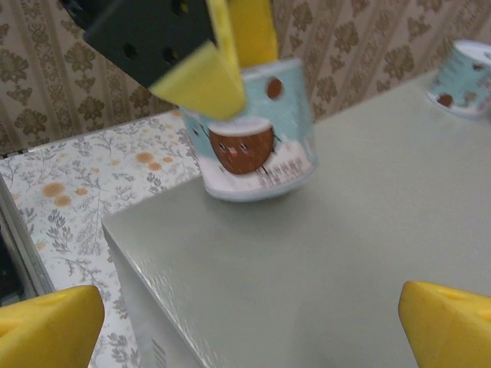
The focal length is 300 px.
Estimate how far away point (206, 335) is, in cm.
13.8
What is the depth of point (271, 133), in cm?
15.1
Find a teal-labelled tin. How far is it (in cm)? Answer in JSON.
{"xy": [255, 156], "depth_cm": 15.3}
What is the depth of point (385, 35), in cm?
64.2
